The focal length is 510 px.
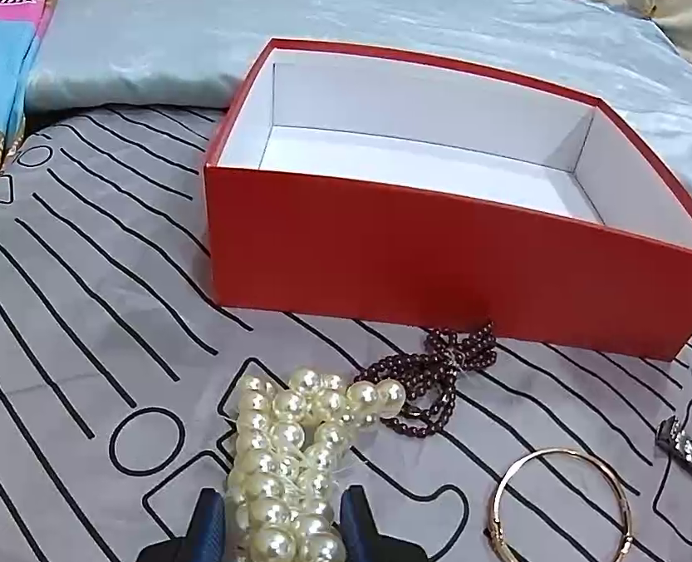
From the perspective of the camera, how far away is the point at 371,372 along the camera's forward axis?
18.6cm

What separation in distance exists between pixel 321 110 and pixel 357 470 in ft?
0.815

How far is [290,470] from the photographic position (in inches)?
5.00

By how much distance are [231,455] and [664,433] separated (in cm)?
18.2

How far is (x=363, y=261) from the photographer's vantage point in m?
0.190

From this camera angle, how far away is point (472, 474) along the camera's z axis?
16.4 centimetres

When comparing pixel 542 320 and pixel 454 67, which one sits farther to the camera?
pixel 454 67

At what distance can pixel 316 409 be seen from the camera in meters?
0.147

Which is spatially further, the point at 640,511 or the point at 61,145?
the point at 61,145

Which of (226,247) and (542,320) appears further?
(542,320)

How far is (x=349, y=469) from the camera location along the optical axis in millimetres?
160

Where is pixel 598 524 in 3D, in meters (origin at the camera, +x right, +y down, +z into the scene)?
(0.095, 0.083, 0.155)

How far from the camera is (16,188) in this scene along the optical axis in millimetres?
263

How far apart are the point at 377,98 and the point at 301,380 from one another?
0.231 meters

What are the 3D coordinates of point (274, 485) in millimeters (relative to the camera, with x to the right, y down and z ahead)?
(-18, 51, 121)

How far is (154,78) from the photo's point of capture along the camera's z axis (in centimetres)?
32.2

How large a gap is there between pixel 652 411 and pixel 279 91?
285 millimetres
